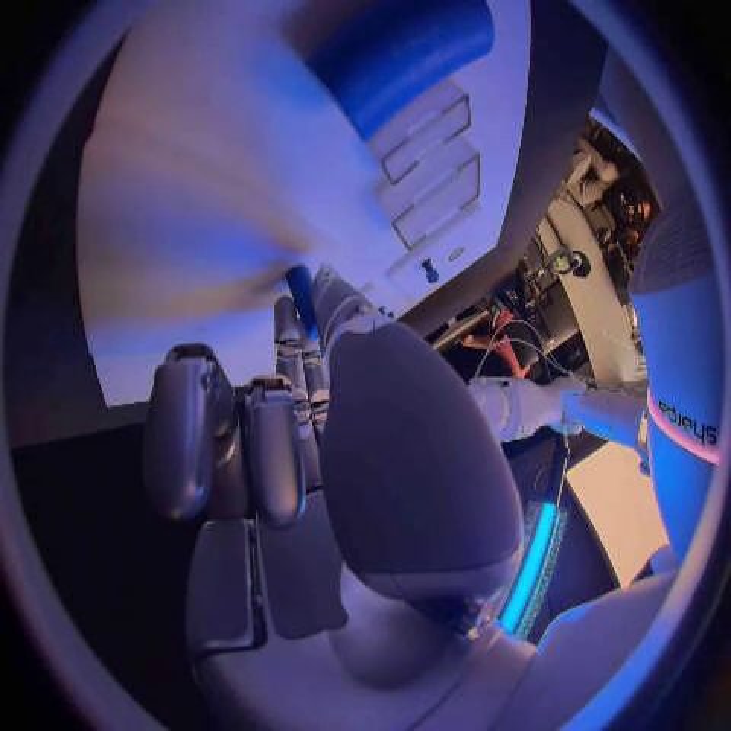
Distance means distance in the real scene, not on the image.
Query: What is the direct line distance between the spot at pixel x=395, y=297 and the spot at pixel x=460, y=256?
Result: approx. 10.5 cm
Query: Distance of the spot at pixel x=515, y=180 from the lens?
Result: approx. 14.9 cm
Query: Does the spot at pixel x=319, y=134 lie beyond 20 cm of the camera? (Y/N)
Result: N
Query: What's the camera depth reading for the spot at pixel x=395, y=297?
Result: approx. 26.8 cm
Query: How far off is the spot at pixel x=498, y=160 from whoever took this picture?
Result: approx. 12.0 cm
Query: Which is the far one, the spot at pixel x=460, y=256 or the spot at pixel x=279, y=229?
Result: the spot at pixel x=460, y=256
